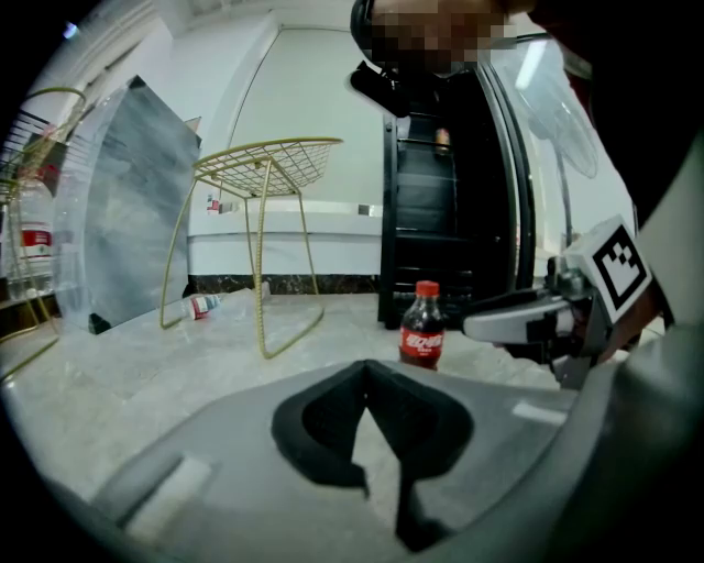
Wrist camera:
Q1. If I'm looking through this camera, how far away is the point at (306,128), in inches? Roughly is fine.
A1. approx. 34 inches

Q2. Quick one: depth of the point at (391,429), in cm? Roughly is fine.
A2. approx. 7 centimetres

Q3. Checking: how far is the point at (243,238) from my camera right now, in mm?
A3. approx. 641 millimetres

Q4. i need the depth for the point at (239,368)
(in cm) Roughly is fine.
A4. approx. 22 centimetres

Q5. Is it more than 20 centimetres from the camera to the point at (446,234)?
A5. yes

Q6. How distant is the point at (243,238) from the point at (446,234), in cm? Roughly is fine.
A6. approx. 81 centimetres

